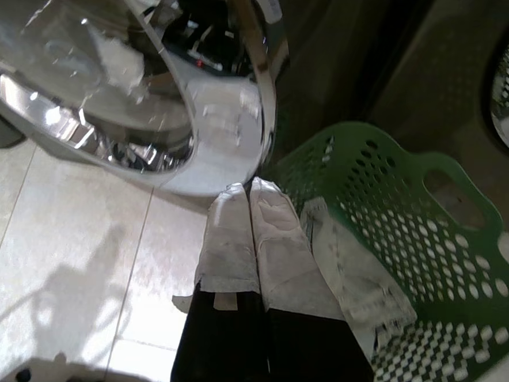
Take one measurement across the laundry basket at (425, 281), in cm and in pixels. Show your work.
Physical span ≈ 39.1 cm
Edge pixels: (344, 123), (475, 379)
Apparent span = √((475 − 344)² + (379 − 123)²) = 288 px
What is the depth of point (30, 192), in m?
0.934
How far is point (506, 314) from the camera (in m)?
0.508
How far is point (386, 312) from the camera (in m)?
0.667
